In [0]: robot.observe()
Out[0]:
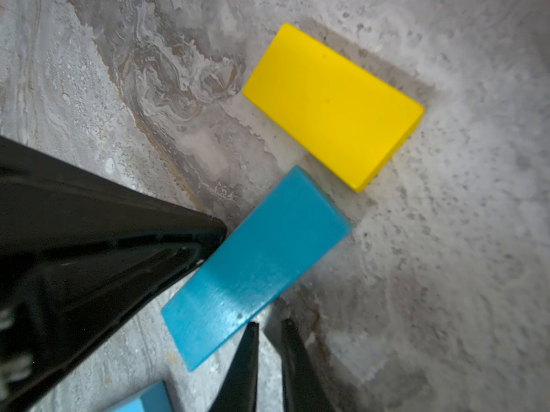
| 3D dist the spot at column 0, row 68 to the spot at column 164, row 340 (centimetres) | 32.7 |
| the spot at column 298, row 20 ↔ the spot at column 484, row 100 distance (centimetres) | 7.7 |
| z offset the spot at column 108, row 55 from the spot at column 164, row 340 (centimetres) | 3.1 |
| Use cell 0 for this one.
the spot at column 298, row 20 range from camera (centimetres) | 10.0 |
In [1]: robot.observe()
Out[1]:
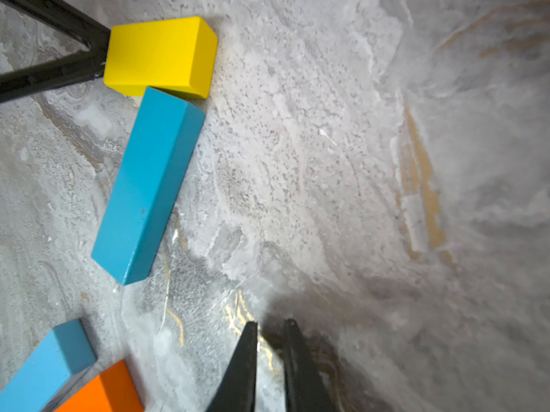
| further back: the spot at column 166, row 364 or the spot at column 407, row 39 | spot at column 166, row 364 |
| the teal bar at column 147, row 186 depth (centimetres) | 10.9 |
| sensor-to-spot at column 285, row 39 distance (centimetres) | 10.4 |
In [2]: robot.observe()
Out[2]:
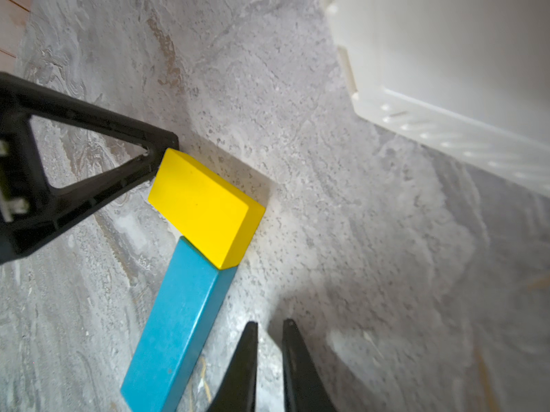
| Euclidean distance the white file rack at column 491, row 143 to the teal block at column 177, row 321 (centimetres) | 13.6 |
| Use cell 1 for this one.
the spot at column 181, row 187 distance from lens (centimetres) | 12.1 |
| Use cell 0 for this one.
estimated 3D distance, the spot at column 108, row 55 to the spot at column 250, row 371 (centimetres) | 20.0 |
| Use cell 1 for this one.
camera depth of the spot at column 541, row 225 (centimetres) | 7.3 |
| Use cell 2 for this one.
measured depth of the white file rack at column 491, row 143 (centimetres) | 7.1 |
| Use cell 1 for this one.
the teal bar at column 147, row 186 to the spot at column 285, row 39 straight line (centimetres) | 9.0 |
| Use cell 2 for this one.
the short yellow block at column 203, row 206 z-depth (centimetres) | 10.3 |
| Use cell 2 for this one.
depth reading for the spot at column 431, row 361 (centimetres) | 7.6 |
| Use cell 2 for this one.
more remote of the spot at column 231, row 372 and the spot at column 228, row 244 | spot at column 228, row 244 |
